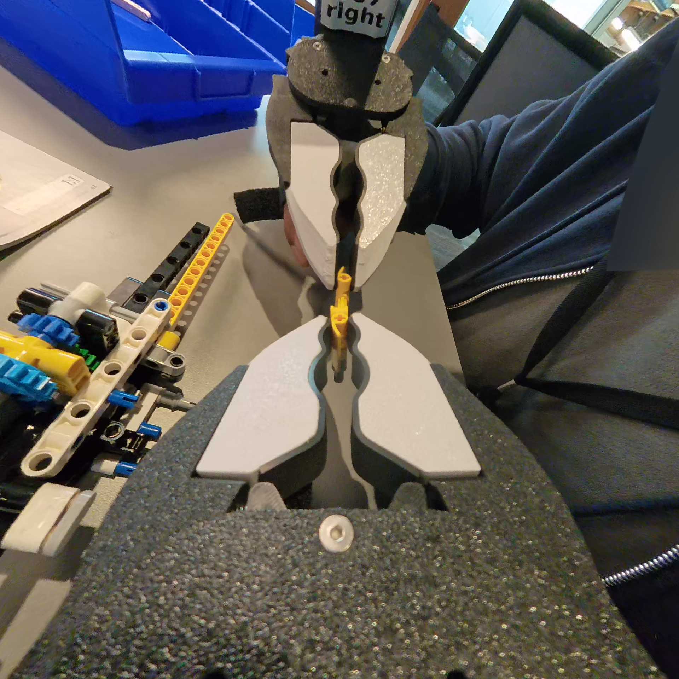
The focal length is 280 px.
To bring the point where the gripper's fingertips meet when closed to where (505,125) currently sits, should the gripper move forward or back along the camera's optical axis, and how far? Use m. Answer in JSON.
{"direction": "forward", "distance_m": 0.173}

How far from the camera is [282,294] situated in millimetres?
211

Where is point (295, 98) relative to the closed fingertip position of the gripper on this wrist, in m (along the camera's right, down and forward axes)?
(-0.024, -0.123, 0.013)

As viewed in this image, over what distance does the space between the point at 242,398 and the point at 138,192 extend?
0.200m

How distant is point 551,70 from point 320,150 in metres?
0.691

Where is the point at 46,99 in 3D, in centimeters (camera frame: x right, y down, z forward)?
(-21.0, -17.3, 20.5)

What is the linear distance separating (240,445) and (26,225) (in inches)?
7.21

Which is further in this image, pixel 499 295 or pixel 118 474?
pixel 499 295

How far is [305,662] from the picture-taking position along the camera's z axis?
37 mm

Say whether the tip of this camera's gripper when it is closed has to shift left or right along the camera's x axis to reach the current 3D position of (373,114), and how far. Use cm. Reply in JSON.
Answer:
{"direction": "right", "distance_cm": 2.0}

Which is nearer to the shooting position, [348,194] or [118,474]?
[118,474]

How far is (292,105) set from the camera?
0.156m

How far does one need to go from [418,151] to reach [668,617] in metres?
0.266

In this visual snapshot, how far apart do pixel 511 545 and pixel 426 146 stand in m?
0.186

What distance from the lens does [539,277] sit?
228mm

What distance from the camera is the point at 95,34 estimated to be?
7.01 inches

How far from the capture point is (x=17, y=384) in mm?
75

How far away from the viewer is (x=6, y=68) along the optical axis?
0.203 metres

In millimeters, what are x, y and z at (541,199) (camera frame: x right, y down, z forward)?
(181, -125, 255)

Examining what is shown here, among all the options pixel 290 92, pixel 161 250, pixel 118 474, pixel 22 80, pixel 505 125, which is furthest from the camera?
pixel 505 125

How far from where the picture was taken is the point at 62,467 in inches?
3.47

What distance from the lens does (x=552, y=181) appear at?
0.248 metres

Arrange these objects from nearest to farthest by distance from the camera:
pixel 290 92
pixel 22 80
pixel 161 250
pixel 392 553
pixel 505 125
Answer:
pixel 392 553
pixel 290 92
pixel 161 250
pixel 22 80
pixel 505 125

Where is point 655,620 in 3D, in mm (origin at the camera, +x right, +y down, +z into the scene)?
(155, 137, 139)

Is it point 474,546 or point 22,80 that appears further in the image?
point 22,80

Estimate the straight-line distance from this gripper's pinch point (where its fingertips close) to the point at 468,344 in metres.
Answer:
0.185

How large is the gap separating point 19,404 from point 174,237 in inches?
5.62
